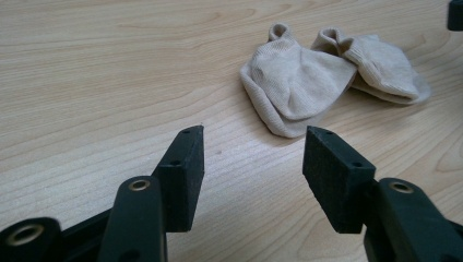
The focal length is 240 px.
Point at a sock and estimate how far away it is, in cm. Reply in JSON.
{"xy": [296, 79], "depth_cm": 17.2}
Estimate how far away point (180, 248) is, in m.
0.12
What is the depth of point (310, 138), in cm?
9.4
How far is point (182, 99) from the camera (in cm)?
17.4
